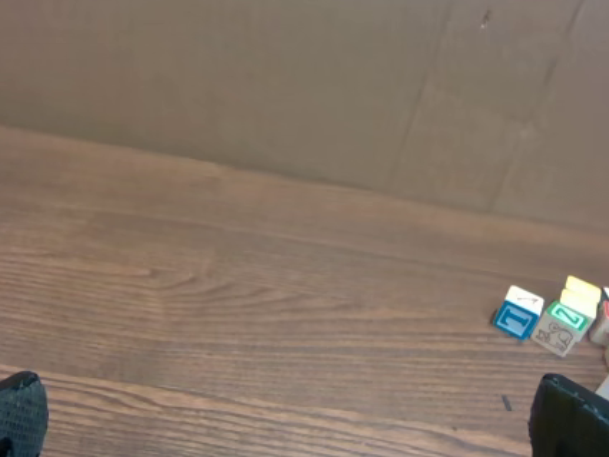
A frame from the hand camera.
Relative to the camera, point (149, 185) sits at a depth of 51.7 cm.
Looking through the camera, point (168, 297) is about 36.2 cm away.
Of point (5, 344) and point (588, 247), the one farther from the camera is point (588, 247).
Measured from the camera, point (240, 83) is 57.2 cm away.
